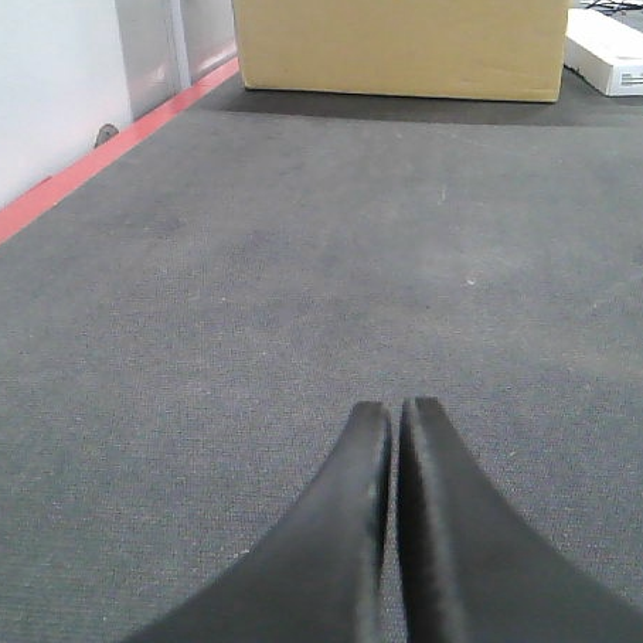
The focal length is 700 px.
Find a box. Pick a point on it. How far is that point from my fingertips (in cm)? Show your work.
Where the fingertips would meet: pixel (400, 445), depth ≈ 12.0 cm
Box: pixel (448, 30), depth ≈ 95.6 cm
Ahead = object depth − fingertip depth = 95.6 − 12.0 = 83.6 cm
Right of the fingertips ≈ 6.7 cm
Down from the fingertips ≈ -35.6 cm
Total distance = √(ahead² + right² + down²) = √(83.6² + 6.7² + (-35.6)²) = 91.1 cm
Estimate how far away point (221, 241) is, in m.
0.570
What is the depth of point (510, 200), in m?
0.657
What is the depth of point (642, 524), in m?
0.312
